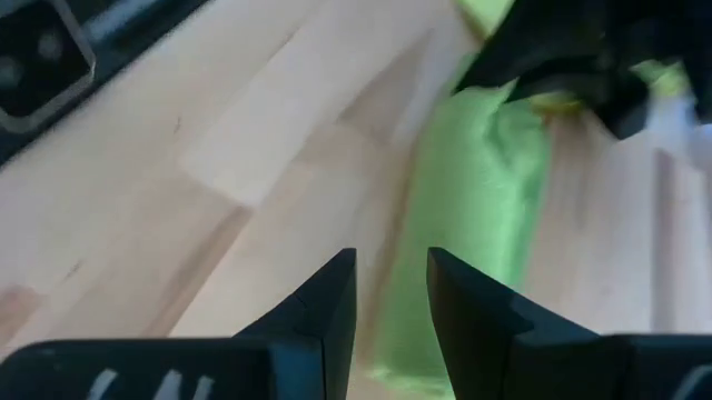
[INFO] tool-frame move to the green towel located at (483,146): 2.2 inches to the right, 0.7 inches up, 3.5 inches forward
